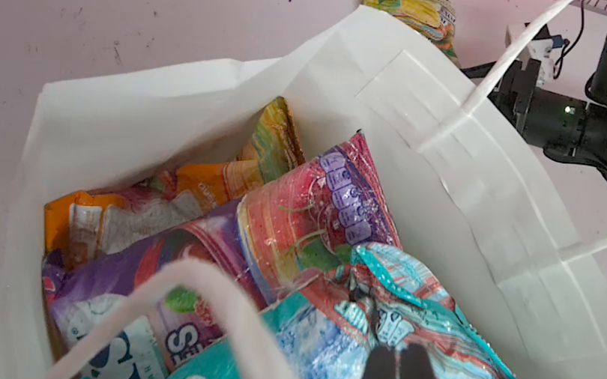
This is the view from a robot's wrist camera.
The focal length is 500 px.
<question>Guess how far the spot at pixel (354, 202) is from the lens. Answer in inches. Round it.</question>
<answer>9 inches</answer>
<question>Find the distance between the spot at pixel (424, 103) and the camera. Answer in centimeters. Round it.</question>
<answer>22 centimeters</answer>
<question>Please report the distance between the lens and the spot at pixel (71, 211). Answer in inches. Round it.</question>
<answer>10 inches</answer>
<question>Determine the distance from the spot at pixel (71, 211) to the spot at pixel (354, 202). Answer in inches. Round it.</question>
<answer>5 inches</answer>
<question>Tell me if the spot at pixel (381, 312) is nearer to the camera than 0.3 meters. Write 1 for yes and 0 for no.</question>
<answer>1</answer>
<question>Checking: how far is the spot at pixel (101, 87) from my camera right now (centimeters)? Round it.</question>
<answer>19 centimeters</answer>
